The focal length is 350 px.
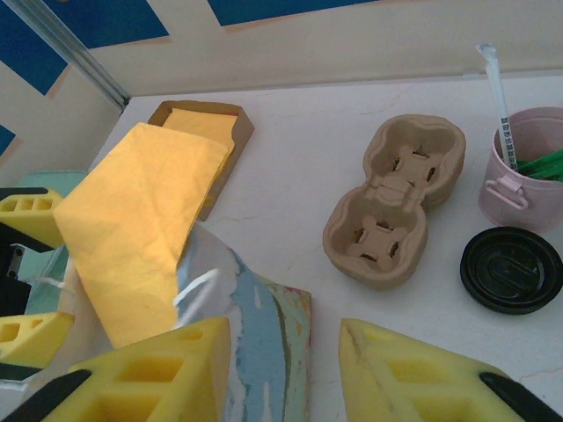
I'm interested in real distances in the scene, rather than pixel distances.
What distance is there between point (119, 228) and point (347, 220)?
0.260m

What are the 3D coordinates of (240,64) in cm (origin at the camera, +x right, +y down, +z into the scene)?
(-7.9, -29.7, 69.9)

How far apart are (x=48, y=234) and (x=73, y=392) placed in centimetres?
25.9

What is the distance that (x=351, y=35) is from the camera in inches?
22.40

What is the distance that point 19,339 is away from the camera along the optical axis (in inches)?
7.88

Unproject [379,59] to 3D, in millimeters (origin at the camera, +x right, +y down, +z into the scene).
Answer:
(172, -262, 594)

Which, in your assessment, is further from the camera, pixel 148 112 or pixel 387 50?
pixel 148 112

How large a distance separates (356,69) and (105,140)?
657 mm

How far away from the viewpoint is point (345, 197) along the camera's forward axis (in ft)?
1.378

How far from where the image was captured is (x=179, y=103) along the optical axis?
70.1cm

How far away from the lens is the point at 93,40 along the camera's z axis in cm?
76.4

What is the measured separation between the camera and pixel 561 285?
13.13 inches

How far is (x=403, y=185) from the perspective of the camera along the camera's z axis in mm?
397

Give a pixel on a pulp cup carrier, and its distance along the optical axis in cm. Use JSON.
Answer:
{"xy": [391, 212], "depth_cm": 40.6}

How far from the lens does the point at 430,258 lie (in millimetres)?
430

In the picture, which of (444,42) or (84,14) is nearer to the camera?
(444,42)

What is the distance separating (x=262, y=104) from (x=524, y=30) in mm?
430

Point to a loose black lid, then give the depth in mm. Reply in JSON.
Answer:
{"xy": [510, 270], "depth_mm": 370}

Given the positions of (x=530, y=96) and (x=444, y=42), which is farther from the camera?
(x=444, y=42)
